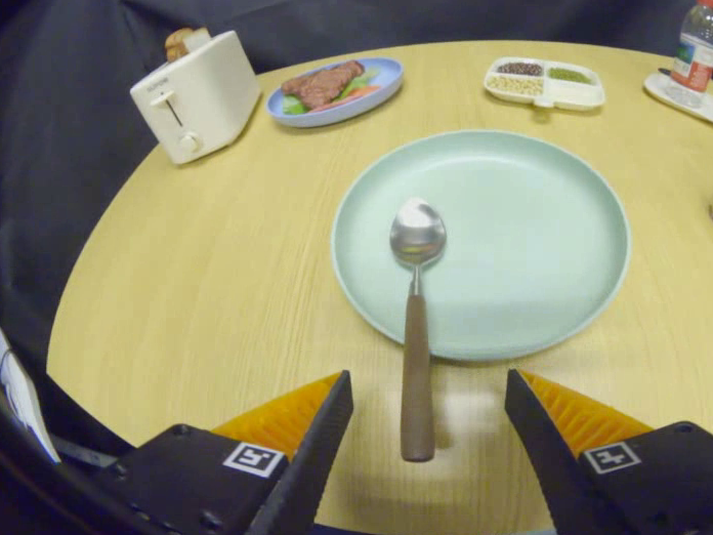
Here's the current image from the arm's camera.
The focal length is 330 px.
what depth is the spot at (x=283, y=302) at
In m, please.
0.246 m
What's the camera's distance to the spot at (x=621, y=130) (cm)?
25.6 cm
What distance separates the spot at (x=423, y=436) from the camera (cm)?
11.3 cm
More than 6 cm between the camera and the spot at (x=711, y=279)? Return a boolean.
True
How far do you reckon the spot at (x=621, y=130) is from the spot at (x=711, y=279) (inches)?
9.2 in
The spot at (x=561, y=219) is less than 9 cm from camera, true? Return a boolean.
False
